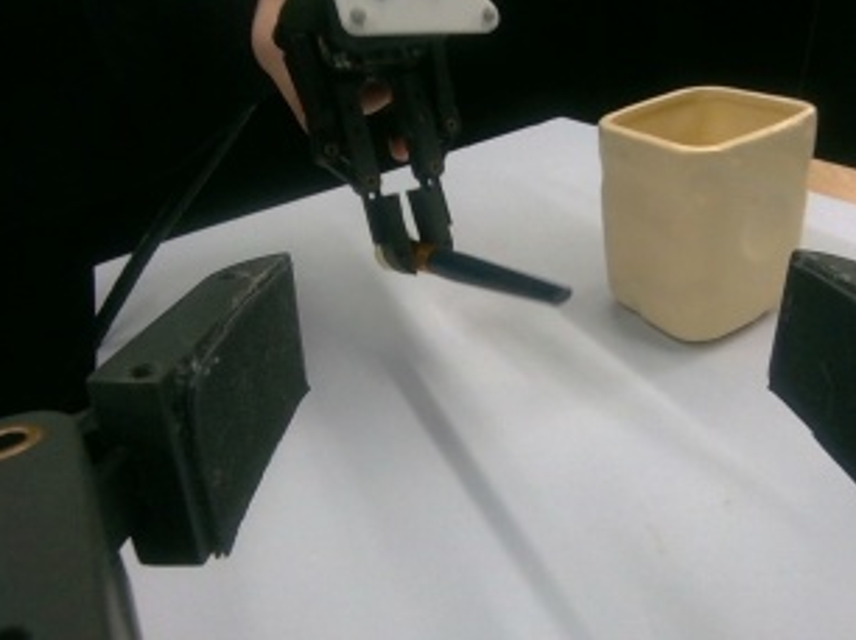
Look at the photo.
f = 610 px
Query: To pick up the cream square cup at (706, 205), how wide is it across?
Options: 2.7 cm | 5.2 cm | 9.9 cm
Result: 9.9 cm
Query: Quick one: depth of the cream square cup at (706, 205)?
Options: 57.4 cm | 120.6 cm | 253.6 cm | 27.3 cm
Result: 27.3 cm
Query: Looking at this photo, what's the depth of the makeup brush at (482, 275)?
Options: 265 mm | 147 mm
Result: 265 mm
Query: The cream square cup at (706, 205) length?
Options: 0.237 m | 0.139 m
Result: 0.139 m
